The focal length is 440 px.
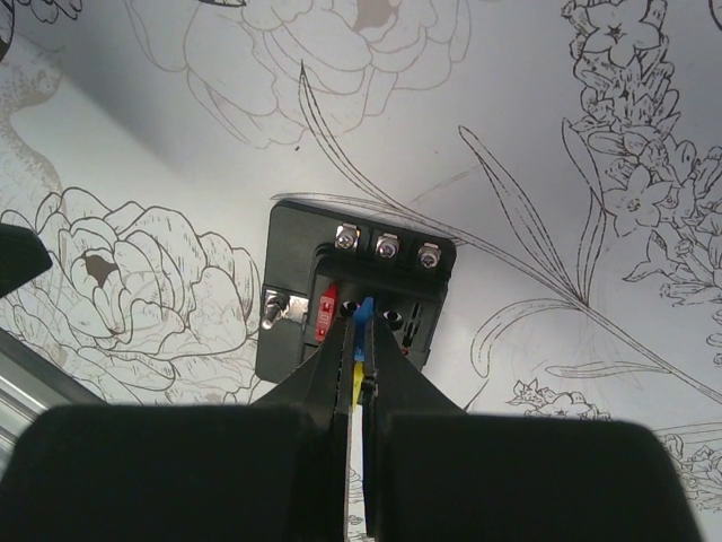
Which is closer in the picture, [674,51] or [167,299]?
[674,51]

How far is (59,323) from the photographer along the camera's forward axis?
213 millimetres

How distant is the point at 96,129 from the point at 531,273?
0.566ft

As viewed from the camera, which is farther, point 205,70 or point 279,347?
point 279,347

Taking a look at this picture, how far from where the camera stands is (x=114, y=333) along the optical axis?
0.210 metres

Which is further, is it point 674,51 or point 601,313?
point 601,313

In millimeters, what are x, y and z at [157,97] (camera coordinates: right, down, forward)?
(-74, -63, 157)

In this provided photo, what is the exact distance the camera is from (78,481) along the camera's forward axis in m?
0.031

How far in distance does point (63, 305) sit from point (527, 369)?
0.698 feet

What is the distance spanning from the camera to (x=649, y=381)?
0.586 feet

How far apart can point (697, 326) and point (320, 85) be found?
16.4 cm

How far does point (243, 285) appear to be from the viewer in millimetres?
187

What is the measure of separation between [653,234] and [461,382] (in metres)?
0.093

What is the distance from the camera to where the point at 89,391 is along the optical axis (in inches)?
9.24

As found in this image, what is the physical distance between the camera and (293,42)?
14.2 centimetres

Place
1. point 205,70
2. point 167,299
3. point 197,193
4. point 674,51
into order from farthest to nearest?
point 167,299, point 197,193, point 205,70, point 674,51

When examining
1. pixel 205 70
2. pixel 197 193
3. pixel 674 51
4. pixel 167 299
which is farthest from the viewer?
pixel 167 299

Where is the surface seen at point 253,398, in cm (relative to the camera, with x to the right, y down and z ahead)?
(-5.4, 6.1, 21.6)

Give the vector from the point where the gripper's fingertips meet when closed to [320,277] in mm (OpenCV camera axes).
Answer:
(-10, -17, 9)

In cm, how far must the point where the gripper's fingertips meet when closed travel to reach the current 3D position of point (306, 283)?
3.3

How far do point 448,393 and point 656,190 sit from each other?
0.113 metres

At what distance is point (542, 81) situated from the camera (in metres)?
0.137

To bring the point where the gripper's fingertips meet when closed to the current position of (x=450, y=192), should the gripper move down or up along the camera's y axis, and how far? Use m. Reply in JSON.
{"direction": "up", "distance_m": 0.046}

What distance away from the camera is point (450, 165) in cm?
15.2

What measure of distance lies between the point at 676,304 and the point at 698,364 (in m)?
0.030

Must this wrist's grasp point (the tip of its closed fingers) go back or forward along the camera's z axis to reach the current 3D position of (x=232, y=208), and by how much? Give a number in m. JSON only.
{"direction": "forward", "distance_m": 0.023}

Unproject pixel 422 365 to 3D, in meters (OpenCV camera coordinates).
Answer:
(0.022, 0.035, 0.171)
